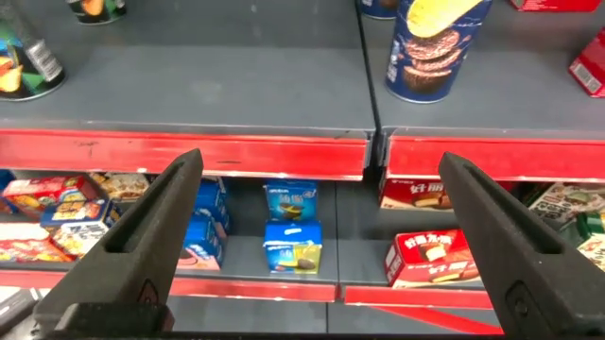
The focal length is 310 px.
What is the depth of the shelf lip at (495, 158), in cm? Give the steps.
Real size ≈ 17.8 cm
Opposite edges: (390, 156), (593, 160)
Apparent size = sqrt((593 - 390)^2 + (160 - 156)^2) = 203 px
Distance = focal length * real size / apparent size = 310 * 17.8 / 203 = 27.2 cm
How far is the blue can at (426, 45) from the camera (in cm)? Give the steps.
Real size ≈ 6.2 cm
Opposite edges: (393, 40), (466, 53)
Apparent size = sqrt((466 - 393)^2 + (53 - 40)^2) = 74 px
Distance = focal length * real size / apparent size = 310 * 6.2 / 74 = 26.0 cm
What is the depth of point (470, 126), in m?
0.274
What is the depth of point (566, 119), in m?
0.278
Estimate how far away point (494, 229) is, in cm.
8.9
